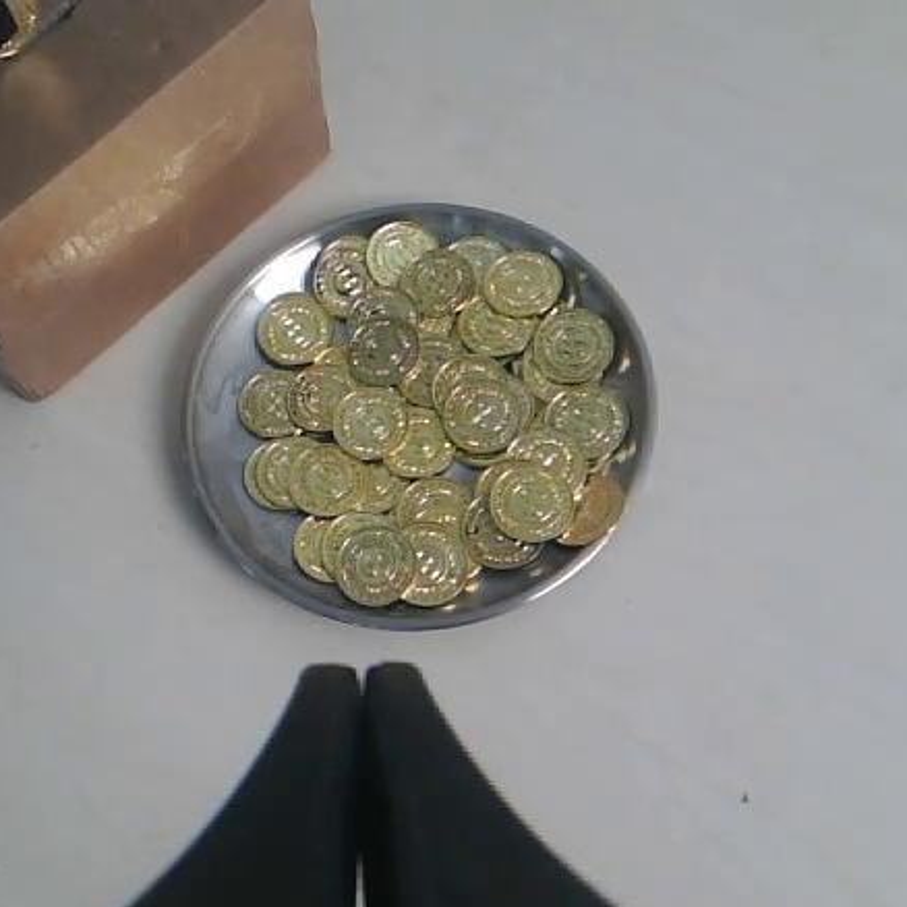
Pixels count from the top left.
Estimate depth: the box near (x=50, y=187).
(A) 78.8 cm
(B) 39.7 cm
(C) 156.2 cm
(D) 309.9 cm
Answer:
B
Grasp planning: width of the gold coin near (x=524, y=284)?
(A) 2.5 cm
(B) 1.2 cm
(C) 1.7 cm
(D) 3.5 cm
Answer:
D
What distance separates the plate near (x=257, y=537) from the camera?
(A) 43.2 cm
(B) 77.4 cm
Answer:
A
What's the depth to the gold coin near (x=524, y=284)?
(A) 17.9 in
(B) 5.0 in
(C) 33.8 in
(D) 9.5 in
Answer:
A
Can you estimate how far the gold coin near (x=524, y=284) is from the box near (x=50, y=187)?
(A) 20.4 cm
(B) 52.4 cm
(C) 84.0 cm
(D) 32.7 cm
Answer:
A
